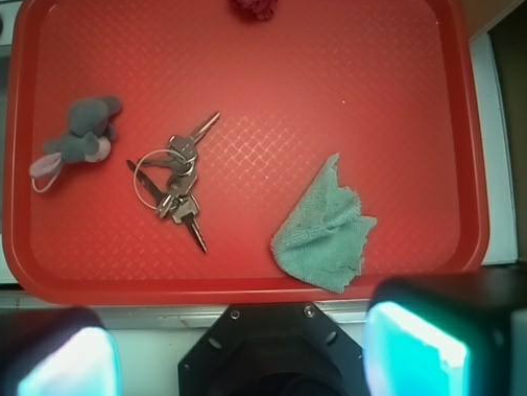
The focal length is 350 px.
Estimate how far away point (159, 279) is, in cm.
28.1
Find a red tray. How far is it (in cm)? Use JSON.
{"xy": [386, 75], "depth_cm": 30.2}
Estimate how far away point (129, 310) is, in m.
0.281
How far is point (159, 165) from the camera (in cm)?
28.6
